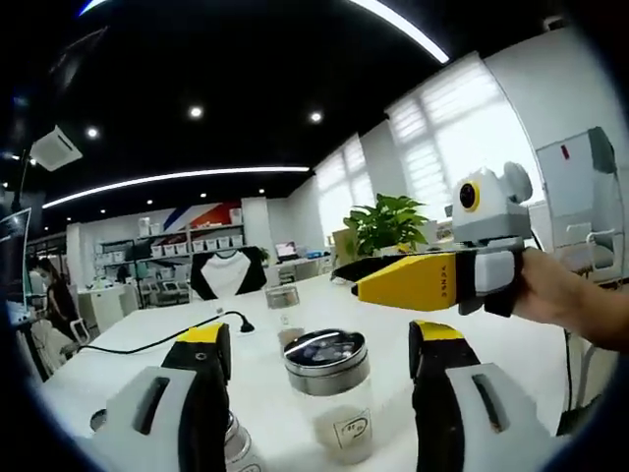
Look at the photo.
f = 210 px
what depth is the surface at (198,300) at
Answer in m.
0.990 metres
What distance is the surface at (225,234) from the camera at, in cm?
475.8 centimetres
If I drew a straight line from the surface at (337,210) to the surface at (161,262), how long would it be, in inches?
168.0 inches
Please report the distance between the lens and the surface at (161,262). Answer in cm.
381.9 centimetres
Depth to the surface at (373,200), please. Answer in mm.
3140 millimetres
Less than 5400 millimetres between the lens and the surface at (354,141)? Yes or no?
yes
